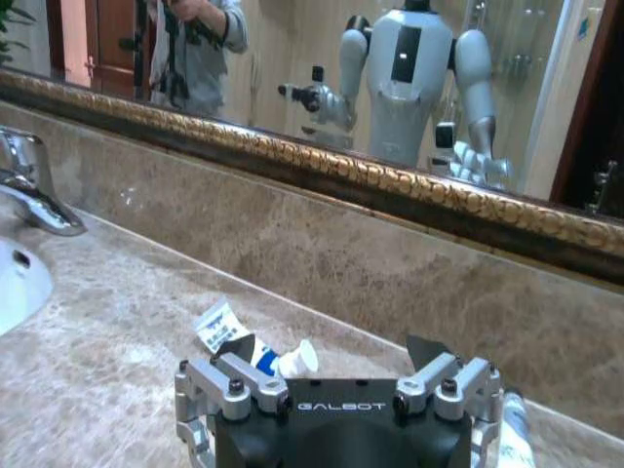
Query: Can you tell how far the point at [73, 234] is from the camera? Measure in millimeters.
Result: About 539mm from the camera.
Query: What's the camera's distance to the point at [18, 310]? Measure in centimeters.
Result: Approximately 38cm.
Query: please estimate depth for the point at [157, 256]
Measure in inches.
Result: That's 21in.
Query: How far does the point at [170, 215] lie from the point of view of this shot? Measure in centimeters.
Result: Close to 54cm.
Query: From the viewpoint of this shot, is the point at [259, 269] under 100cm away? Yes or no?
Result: yes
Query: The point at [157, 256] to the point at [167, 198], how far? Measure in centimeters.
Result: Looks like 8cm.
